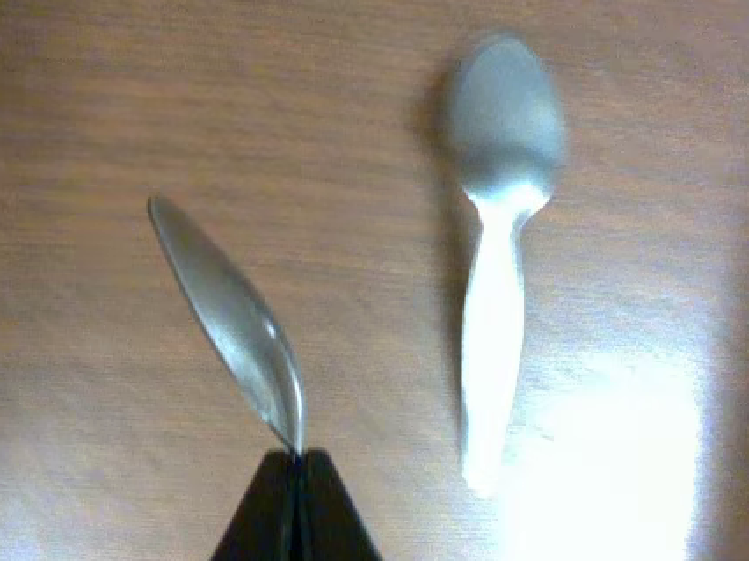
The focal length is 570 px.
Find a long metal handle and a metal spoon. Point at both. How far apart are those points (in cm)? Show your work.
Long metal handle: pixel (494, 294), depth ≈ 16.4 cm
Metal spoon: pixel (505, 115), depth ≈ 14.0 cm
Gap across the image ≈ 4.5 cm
Depth gap = 16.4 − 14.0 = 2.4 cm
Total distance = √(gap across the image² + depth gap²) = √(4.5² + 2.4²) = 5.1 cm
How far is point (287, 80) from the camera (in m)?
0.147
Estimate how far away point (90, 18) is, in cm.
14.1
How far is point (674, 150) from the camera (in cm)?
15.6
